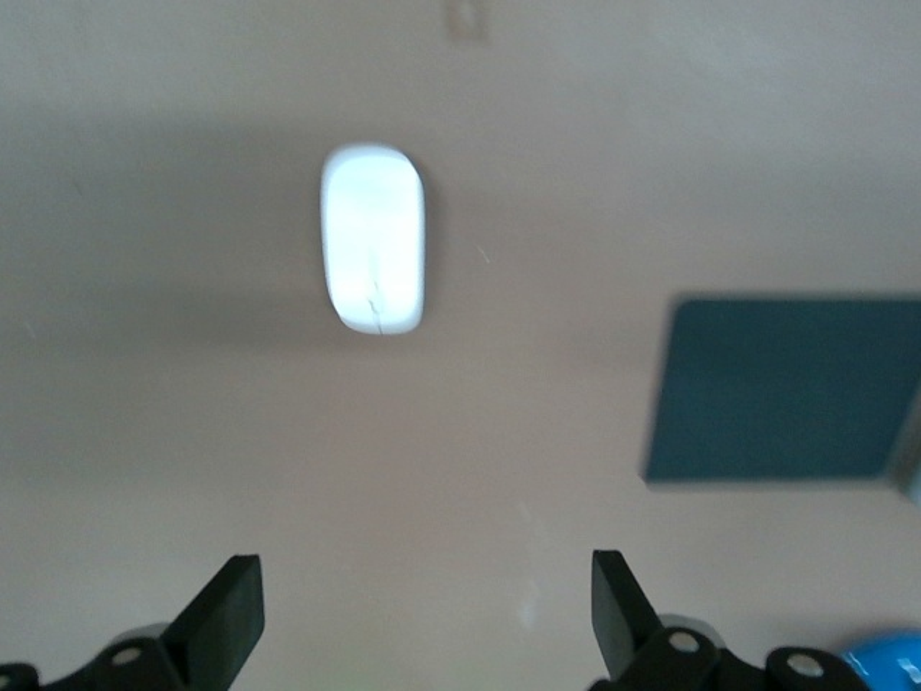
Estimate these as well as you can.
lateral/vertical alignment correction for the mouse left by 4.6cm / up by 11.6cm
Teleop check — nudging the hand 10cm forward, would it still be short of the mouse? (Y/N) Y
